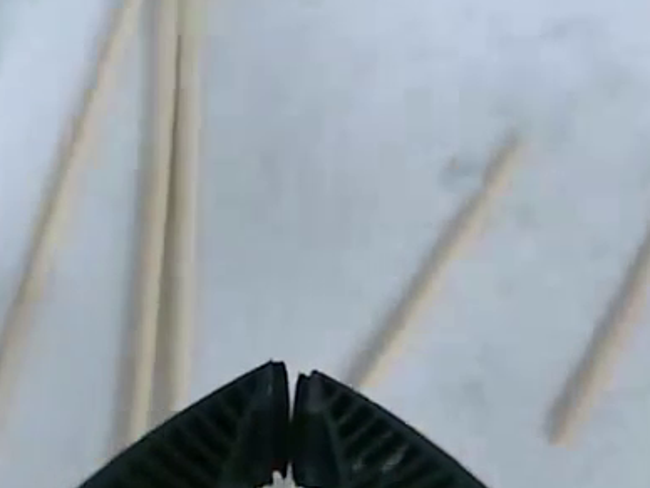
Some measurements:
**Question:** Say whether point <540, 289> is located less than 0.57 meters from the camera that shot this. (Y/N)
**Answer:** Y.

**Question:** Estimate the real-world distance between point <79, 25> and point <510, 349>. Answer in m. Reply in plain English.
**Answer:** It comes to 0.160 meters.

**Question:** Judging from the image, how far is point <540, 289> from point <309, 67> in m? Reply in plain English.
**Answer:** Approximately 0.099 meters.

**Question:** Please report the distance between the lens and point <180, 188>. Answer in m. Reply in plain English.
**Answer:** Approximately 0.218 meters.

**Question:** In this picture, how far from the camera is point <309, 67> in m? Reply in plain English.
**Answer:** Point <309, 67> sits about 0.238 meters away.

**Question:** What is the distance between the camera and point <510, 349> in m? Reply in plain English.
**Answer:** Maybe 0.229 meters.

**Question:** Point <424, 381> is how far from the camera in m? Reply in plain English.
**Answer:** I'd say 0.221 meters.

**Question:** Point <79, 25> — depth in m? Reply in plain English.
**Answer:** About 0.226 meters from the camera.

